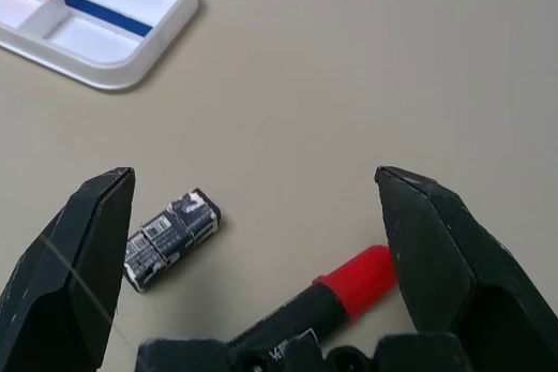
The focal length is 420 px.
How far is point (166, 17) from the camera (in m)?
0.22
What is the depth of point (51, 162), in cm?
18.7
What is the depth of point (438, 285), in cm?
8.8
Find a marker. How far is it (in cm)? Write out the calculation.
Pixel: (351, 280)
Endpoints: (304, 291), (334, 332)
Span in the image = √((334 − 304)² + (332 − 291)²) = 51 px
Actual span ≈ 1.8 cm
Distance = focal length × actual span / span in the image = 420 × 1.8 / 51 = 14.8 cm
